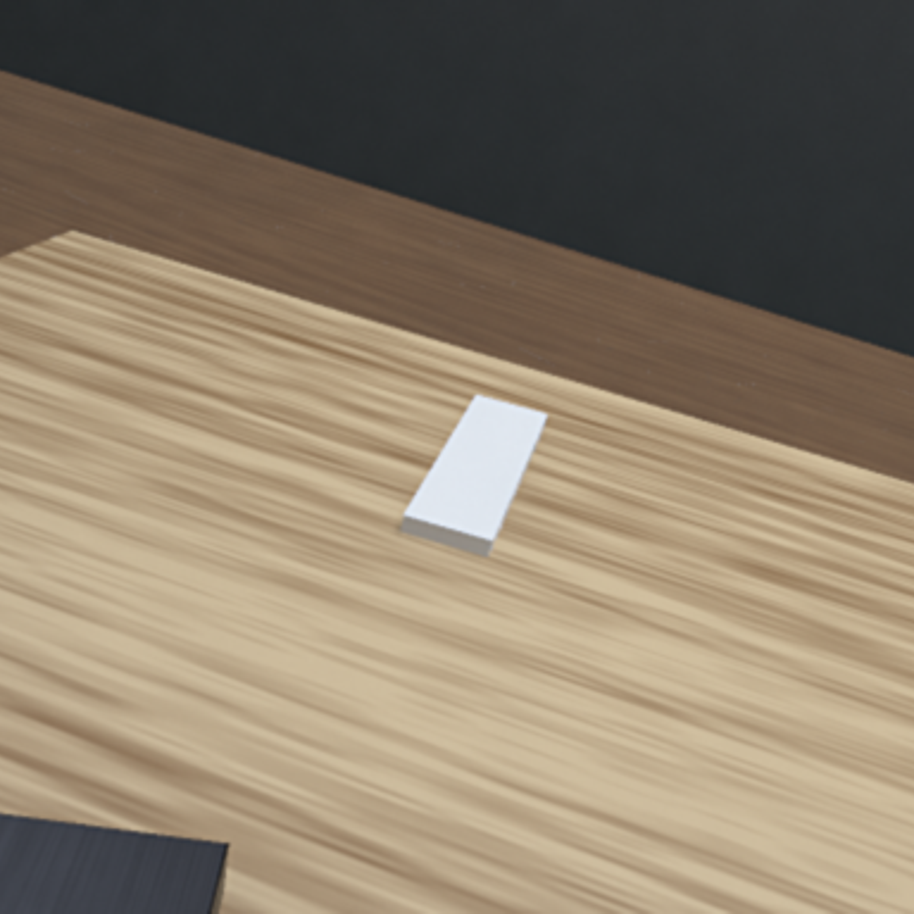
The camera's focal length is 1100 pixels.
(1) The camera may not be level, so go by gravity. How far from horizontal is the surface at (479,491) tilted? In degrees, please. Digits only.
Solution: 0
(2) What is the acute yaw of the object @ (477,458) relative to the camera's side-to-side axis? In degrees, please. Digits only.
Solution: 76
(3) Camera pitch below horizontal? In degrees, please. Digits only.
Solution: 28
